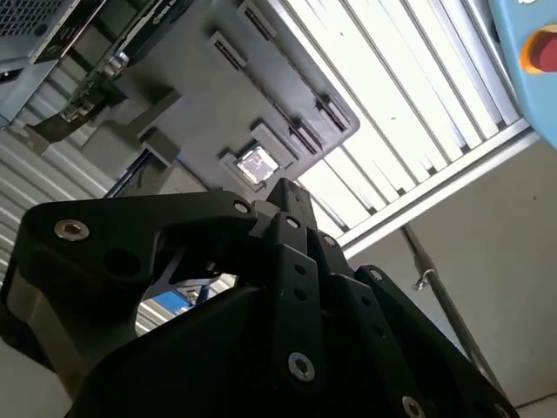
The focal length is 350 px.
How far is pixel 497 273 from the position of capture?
1.275 meters

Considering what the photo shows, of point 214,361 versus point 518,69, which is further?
point 518,69

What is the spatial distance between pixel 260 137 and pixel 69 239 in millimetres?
293

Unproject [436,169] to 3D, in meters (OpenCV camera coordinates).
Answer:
(0.177, -0.044, 0.382)

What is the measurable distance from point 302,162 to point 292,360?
31.8 cm

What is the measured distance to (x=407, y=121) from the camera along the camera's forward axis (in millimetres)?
354

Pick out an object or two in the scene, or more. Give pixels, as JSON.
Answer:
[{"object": "red button", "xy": [546, 54]}]

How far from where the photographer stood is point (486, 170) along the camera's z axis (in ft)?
1.243

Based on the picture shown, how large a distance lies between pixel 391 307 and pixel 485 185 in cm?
120.1

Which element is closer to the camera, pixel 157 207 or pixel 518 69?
pixel 157 207

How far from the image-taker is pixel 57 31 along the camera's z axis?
0.270 metres

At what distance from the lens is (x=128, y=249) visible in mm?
74

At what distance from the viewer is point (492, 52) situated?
0.318 m

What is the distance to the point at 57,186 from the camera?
399 mm

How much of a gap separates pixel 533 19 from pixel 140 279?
0.354 meters

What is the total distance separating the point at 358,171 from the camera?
384 millimetres

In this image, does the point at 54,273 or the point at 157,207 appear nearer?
the point at 54,273

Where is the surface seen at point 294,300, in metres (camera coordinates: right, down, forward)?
(0.004, 0.021, 0.079)
